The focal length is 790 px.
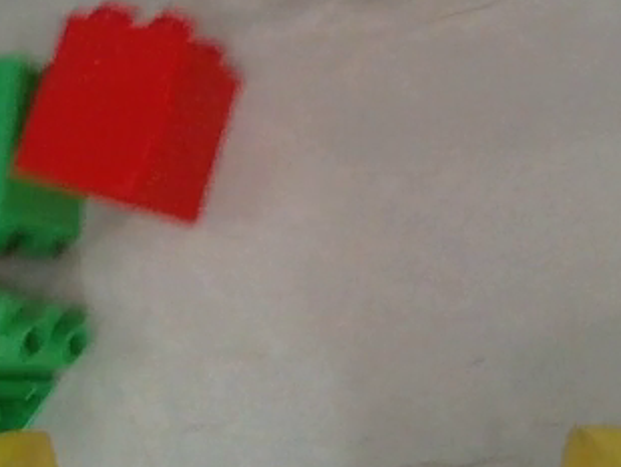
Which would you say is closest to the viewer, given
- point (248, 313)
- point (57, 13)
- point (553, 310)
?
point (553, 310)

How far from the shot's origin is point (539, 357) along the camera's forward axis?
161 millimetres

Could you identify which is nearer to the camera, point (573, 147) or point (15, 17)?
point (573, 147)

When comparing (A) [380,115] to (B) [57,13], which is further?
(B) [57,13]

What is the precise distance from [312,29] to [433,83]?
3.3 centimetres

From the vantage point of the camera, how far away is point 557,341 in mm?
160

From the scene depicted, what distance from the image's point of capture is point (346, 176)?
0.588 ft

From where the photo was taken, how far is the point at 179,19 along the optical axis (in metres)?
0.168

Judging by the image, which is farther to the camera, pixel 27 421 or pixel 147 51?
pixel 27 421

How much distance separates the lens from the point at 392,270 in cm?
17.3

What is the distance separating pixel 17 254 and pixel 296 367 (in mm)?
81

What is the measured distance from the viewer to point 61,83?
16.9 cm

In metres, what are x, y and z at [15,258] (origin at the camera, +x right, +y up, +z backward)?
(-0.076, -0.006, -0.203)

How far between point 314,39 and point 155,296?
72 millimetres

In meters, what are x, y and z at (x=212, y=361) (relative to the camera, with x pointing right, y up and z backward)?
(-0.022, -0.029, -0.182)

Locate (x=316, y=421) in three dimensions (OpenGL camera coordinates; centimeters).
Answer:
(0.1, -4.0, -17.3)

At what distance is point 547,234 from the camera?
164 millimetres

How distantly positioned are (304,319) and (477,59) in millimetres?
69

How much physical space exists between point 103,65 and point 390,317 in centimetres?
8.2

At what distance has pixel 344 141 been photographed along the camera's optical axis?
181 millimetres

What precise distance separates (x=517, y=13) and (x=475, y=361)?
7.6 cm

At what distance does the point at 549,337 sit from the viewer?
0.161 meters

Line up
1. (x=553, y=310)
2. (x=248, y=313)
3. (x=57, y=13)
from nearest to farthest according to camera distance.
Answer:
(x=553, y=310)
(x=248, y=313)
(x=57, y=13)
